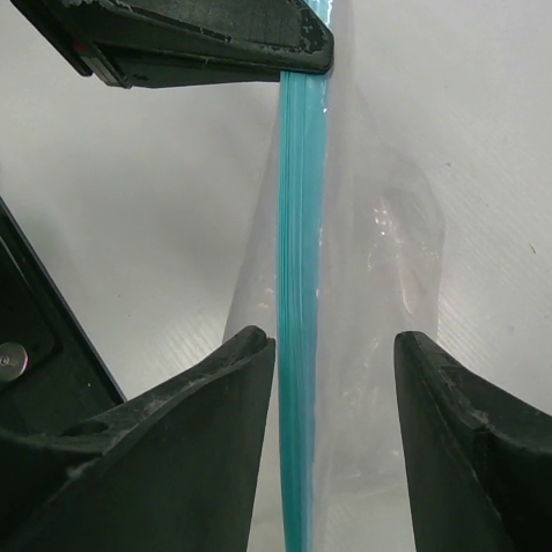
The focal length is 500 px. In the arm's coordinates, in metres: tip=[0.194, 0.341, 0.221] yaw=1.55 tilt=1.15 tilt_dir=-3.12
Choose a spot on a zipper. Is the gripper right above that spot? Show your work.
Zipper: pixel (297, 232)
Where the gripper would land: (364, 381)
Error right in the image ≈ -0.010 m
Error up in the image ≈ 0.032 m
Image right, in the arm's axes = (cos(yaw), sin(yaw)) = (cos(1.55), sin(1.55)) = (0.021, 1.000)
Image up, in the arm's axes = (-sin(yaw), cos(yaw)) = (-1.000, 0.021)
Move = error right × image right + error up × image up = -0.010 × (0.021, 1.000) + 0.032 × (-1.000, 0.021) = (-0.032, -0.009) m
Target = tip + move = (0.194, 0.341) + (-0.032, -0.009) = (0.162, 0.332) m
Length of the move = √((-0.032)² + (-0.009)²) = 0.033 m
Lined up (within 0.02 m)? 0.033 ≥ 0.02, so no
